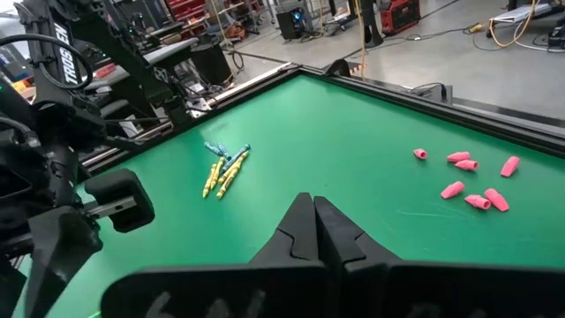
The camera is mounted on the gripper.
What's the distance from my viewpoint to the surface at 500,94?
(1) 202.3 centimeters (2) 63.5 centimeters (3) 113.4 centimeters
1
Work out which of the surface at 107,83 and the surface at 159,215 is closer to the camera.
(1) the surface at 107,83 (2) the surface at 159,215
2
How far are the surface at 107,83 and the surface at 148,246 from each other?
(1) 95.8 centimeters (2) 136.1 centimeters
1
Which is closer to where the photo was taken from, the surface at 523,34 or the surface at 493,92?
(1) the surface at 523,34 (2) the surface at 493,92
2
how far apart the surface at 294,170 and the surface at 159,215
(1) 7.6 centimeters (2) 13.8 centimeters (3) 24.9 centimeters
3
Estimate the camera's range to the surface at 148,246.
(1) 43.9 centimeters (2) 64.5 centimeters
1
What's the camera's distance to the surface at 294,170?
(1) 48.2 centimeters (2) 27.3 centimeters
1
